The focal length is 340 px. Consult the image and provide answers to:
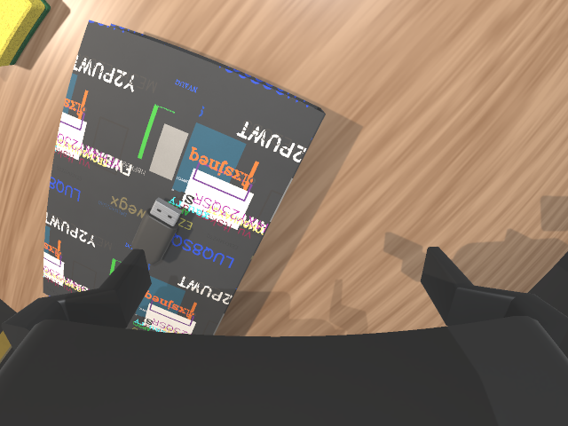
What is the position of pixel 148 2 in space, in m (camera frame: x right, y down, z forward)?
(-0.088, -0.138, 0.179)

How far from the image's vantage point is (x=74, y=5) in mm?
175

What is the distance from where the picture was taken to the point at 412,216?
0.24 m

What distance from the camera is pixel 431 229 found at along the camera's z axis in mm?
247

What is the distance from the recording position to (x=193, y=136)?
18.8cm

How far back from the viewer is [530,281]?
10.71 inches

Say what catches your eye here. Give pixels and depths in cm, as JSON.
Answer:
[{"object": "book", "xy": [176, 155], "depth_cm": 19.3}, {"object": "plug", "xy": [156, 230], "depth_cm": 20.0}, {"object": "sponge", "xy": [1, 26], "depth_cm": 15.4}]

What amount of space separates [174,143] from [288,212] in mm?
95

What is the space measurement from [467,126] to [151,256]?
237mm

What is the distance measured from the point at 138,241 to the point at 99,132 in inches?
2.92

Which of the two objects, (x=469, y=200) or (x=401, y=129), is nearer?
(x=401, y=129)

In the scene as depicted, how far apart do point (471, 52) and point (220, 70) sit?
169 millimetres

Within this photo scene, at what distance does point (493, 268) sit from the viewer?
26.4 centimetres

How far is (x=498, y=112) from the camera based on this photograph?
207 millimetres

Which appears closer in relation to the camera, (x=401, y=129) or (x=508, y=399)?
(x=508, y=399)

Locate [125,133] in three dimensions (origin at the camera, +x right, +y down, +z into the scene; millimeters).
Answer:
(-96, -48, 187)

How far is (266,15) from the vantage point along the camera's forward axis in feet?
0.61

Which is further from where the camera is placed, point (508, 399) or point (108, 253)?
point (108, 253)
